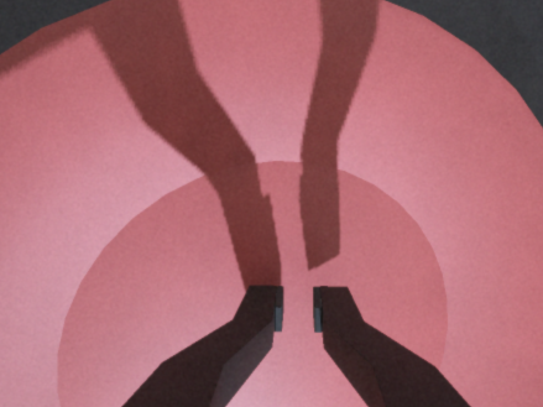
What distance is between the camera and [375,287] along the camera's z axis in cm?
16.0

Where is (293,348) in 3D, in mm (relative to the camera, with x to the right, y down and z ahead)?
(9, 54, 158)

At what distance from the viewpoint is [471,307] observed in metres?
0.169

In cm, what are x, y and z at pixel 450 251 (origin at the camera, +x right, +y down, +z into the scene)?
(7.2, 1.9, 16.2)

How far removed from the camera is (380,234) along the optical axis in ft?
0.510

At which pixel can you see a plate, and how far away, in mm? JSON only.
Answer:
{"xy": [220, 191], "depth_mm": 138}

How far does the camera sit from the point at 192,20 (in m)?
0.112

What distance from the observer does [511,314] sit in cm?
16.9

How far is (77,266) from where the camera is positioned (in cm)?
13.3

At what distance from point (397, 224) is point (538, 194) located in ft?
0.180

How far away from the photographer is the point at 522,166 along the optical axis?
148mm

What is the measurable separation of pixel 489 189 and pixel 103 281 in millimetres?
141

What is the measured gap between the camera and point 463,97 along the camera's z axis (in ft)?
0.447
